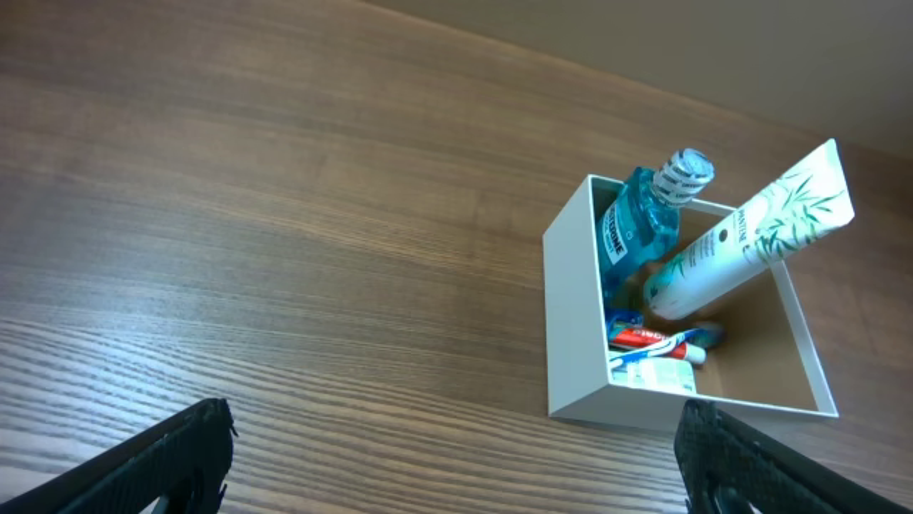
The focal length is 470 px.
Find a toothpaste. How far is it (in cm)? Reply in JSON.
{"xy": [801, 207], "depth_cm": 29.9}
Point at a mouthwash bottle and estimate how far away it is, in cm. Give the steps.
Location: (638, 222)
Edge pixels: (615, 201), (675, 244)
Span in the image = sqrt((675 - 615)^2 + (244 - 201)^2) = 74 px
Actual span ≈ 5.9 cm
Distance = focal length * actual span / span in the image = 470 * 5.9 / 74 = 37.5 cm
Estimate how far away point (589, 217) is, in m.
0.376
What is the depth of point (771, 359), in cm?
39.5
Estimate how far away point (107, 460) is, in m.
0.067
